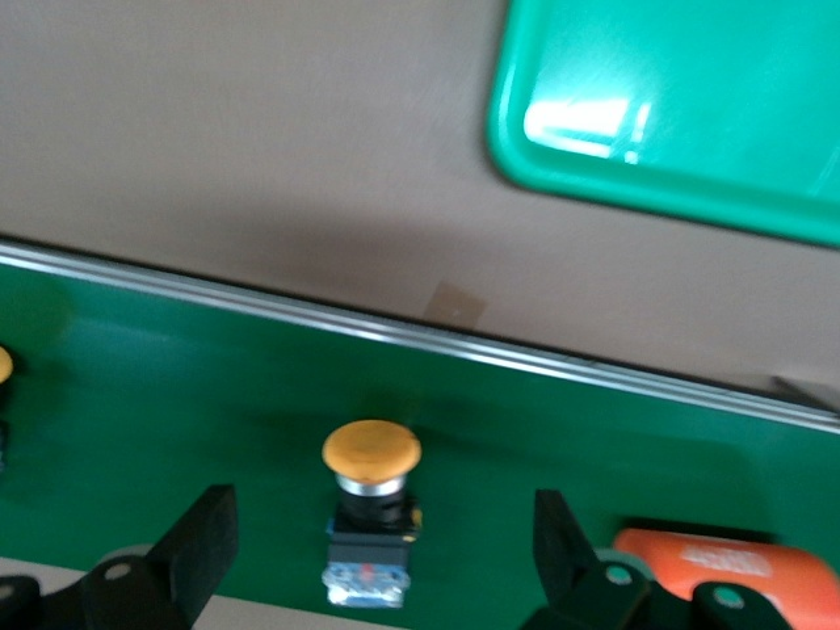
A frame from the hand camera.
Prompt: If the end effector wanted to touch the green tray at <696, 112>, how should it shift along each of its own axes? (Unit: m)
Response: right 0.149, then up 0.152, then forward 0.107

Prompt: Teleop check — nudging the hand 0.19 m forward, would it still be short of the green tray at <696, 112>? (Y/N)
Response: N

